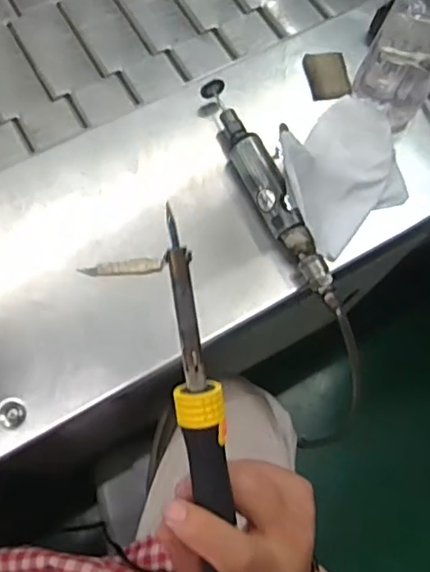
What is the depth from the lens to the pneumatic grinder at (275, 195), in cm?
54.6
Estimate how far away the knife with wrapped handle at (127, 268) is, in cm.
53.1
